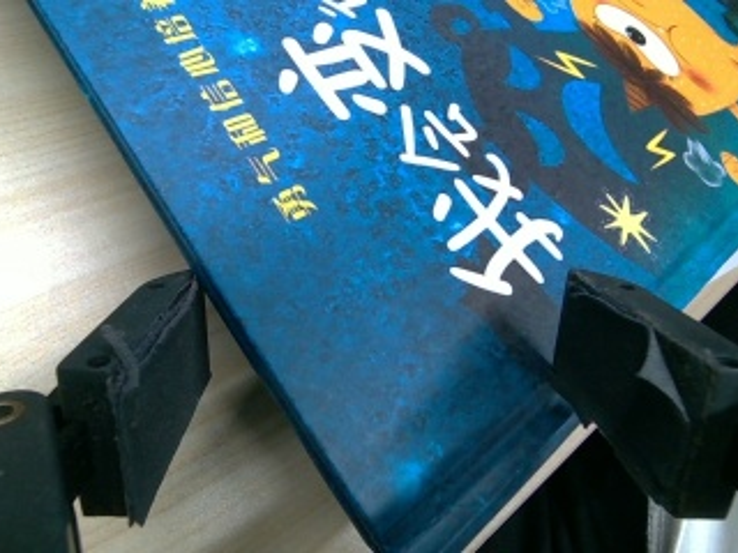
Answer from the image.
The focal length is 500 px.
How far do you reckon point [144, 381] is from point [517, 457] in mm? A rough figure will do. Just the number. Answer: 68
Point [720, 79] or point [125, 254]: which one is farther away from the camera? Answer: point [720, 79]
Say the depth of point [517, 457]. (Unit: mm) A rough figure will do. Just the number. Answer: 95
